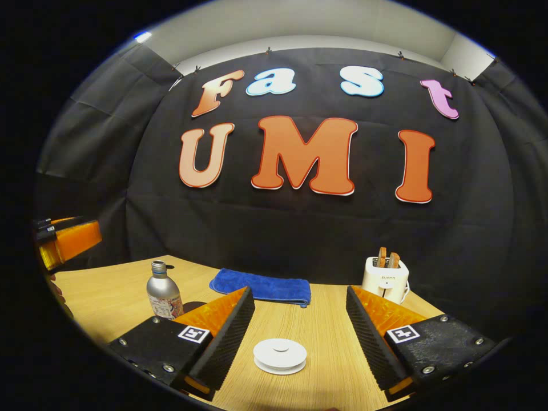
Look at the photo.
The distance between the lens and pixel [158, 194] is 83 cm.
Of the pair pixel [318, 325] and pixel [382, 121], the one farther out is pixel [382, 121].
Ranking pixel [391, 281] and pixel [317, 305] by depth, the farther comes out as pixel [317, 305].
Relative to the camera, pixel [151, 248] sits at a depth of 83 cm.
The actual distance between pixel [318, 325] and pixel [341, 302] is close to 16 cm.
